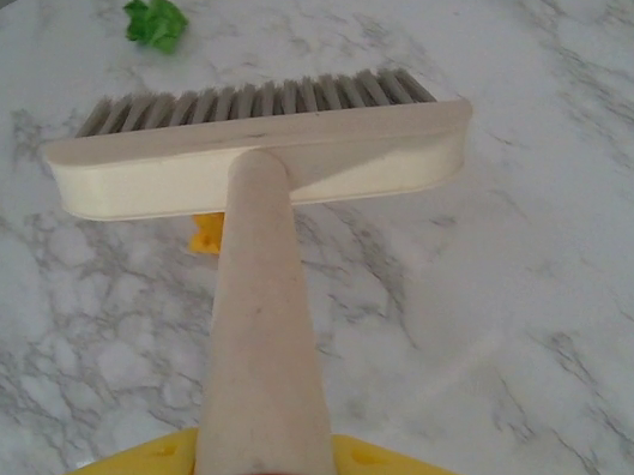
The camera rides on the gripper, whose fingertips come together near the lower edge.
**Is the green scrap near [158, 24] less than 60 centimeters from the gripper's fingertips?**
yep

